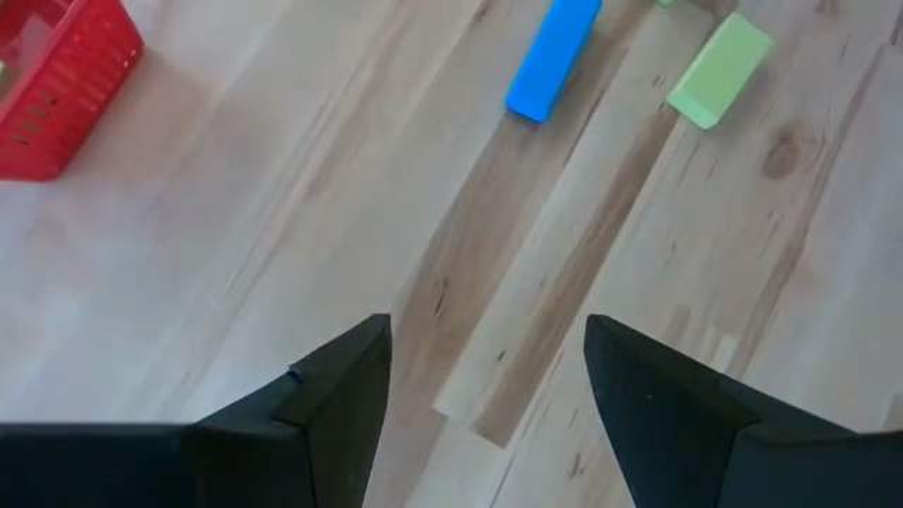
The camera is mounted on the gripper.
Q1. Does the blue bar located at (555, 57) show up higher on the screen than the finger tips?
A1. Yes

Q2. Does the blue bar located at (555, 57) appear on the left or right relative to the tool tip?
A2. Right

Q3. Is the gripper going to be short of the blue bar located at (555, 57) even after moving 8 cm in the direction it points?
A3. Yes

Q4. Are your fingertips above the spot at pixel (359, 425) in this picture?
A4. Yes

